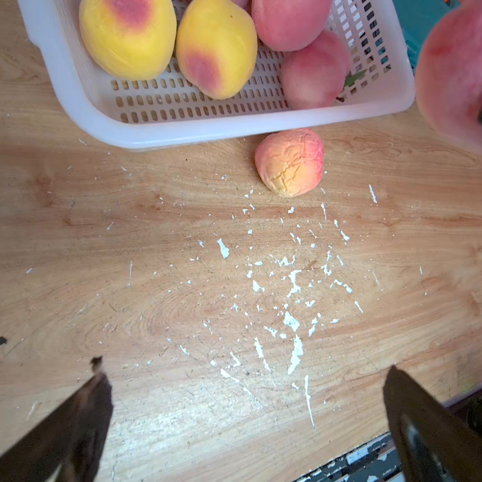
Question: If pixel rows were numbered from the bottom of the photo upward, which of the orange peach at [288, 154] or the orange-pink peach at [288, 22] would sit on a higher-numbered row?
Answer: The orange-pink peach

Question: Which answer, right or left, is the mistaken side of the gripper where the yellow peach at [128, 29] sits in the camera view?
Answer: Right

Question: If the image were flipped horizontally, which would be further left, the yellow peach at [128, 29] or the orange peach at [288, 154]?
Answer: The orange peach

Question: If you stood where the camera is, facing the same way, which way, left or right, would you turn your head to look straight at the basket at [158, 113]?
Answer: Left

